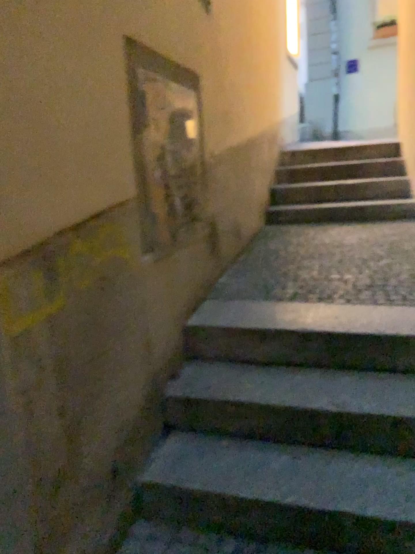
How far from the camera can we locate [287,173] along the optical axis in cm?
497

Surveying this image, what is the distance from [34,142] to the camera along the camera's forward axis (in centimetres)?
118

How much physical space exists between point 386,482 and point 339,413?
0.89 ft

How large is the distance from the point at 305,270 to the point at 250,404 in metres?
1.27

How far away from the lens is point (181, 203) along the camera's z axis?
245 cm

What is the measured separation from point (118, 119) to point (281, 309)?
46.8 inches

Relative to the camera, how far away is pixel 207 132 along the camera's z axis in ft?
9.63

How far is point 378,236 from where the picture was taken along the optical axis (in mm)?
3602

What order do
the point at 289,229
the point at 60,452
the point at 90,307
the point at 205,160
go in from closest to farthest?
the point at 60,452 < the point at 90,307 < the point at 205,160 < the point at 289,229

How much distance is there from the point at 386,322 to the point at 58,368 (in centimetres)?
143

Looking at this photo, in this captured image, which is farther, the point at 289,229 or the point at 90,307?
the point at 289,229

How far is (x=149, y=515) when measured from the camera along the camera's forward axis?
166 cm

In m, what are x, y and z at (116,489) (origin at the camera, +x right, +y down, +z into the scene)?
(-0.32, 0.79, 1.69)

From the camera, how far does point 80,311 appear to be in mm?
1451

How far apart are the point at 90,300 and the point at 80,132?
0.53m

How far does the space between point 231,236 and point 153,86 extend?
163 centimetres

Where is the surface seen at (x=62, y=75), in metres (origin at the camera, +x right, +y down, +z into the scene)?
(-0.41, -0.56, 1.34)

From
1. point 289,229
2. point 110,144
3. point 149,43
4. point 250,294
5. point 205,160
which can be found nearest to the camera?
point 110,144

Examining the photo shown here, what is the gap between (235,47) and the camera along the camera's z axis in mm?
3787

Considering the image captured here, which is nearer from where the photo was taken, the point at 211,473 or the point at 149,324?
the point at 211,473

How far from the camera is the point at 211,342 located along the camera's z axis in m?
2.14

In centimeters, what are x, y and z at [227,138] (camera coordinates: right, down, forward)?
(15, -98, 345)

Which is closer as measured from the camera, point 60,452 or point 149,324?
point 60,452
